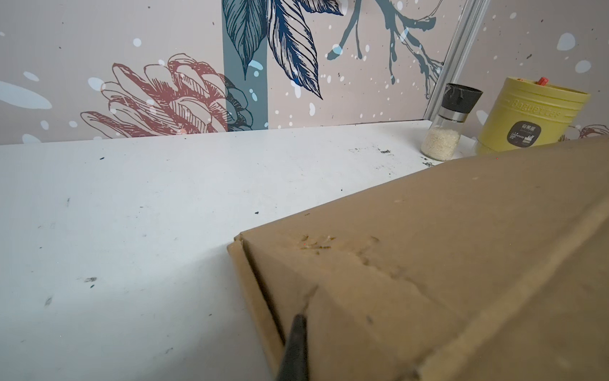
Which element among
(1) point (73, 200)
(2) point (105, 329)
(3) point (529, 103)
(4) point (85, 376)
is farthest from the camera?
(3) point (529, 103)

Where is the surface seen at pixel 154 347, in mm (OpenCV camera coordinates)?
(-97, 94, 158)

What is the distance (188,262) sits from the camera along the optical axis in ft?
0.70

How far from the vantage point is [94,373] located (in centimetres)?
14.3

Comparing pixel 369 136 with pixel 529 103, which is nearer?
pixel 529 103

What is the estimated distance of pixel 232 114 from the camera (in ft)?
1.59

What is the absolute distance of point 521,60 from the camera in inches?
23.04

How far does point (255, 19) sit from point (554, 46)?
656mm

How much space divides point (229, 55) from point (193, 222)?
0.32 metres

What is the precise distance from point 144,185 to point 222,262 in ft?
0.50

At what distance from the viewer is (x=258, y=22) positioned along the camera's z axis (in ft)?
1.44

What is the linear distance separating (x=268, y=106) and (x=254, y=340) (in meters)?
0.44

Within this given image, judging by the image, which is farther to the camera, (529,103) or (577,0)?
(577,0)

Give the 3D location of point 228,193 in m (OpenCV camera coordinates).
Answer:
(-0.093, 0.003, 0.299)

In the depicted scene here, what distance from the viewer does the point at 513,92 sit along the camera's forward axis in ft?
1.32

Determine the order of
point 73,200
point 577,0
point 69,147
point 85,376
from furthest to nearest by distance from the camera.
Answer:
point 577,0 > point 69,147 > point 73,200 > point 85,376

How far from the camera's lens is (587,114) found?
51.0cm

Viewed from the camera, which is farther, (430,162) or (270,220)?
(430,162)

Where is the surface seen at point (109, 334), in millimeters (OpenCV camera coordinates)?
(-128, 88, 161)

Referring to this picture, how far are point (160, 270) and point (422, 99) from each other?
80.8cm

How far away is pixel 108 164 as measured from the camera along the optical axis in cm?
31.3

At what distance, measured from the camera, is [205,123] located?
0.47 meters

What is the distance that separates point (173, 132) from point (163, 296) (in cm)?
34.0
